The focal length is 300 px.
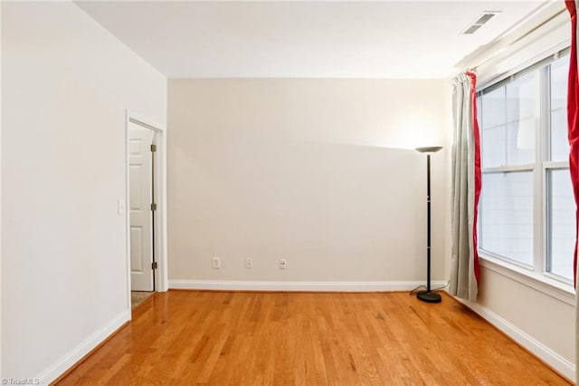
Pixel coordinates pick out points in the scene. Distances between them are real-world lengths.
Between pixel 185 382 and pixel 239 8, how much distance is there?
8.68ft

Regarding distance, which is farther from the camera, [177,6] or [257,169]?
[257,169]

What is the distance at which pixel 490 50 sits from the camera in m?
2.84

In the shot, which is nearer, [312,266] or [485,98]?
[485,98]

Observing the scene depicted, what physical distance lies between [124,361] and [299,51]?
9.92ft

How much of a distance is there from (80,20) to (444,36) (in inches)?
116

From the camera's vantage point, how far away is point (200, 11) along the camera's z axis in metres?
2.26

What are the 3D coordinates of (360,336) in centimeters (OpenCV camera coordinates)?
(61, 124, 259)

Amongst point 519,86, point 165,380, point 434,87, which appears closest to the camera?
point 165,380

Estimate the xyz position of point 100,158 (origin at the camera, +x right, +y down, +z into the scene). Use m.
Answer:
(-1.55, -0.29, 2.47)

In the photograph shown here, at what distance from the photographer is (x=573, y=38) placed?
183cm

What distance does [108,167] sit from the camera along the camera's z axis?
256 centimetres

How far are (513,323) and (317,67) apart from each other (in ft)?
10.1

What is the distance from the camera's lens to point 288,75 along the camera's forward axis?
361 centimetres

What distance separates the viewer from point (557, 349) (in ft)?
6.96

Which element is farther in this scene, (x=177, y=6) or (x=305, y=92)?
(x=305, y=92)

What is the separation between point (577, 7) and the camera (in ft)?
5.82

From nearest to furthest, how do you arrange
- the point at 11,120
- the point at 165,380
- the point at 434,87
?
1. the point at 11,120
2. the point at 165,380
3. the point at 434,87

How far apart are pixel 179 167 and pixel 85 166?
4.79 ft

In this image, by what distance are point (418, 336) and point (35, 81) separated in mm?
3380

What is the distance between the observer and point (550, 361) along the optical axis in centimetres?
216

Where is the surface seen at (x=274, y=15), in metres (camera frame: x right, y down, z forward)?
(-0.11, -1.36, 2.31)

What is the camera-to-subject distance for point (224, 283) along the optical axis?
12.2ft
